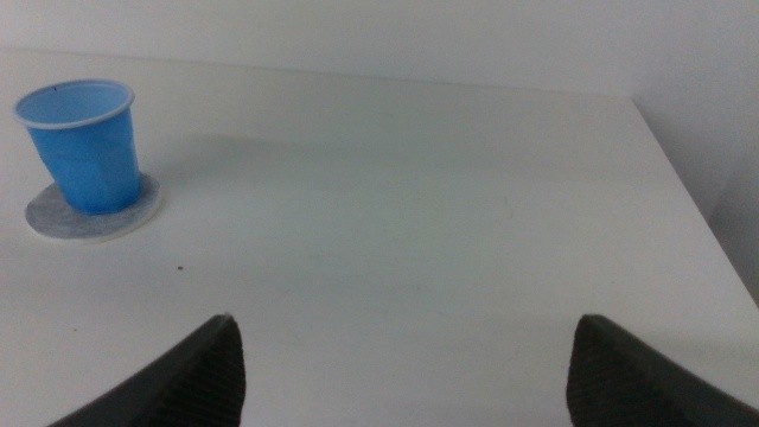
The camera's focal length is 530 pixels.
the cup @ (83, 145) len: 4 inches.
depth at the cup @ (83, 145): 13 inches.
